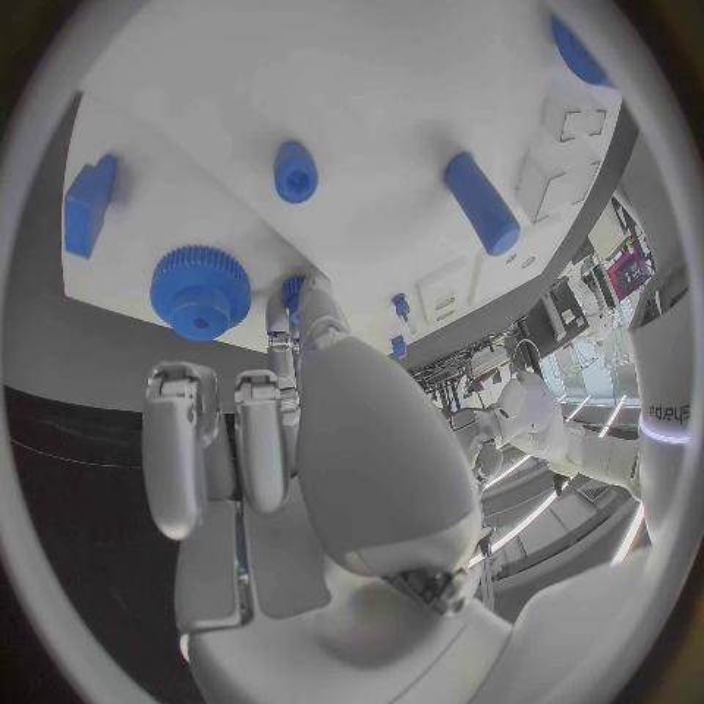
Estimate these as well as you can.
What's the camera depth reading for the blue cylinder at pixel [481, 203]?
=> 5.8 cm.
What's the camera depth reading for the blue gear at pixel [194, 291]?
=> 8.4 cm.
What's the camera depth reading for the short peg at pixel [294, 172]?
=> 4.7 cm.
What's the camera depth reading for the point at [486, 434]?
=> 27.0 cm.
What's the camera depth reading for the point at [276, 198]?
=> 6.5 cm.
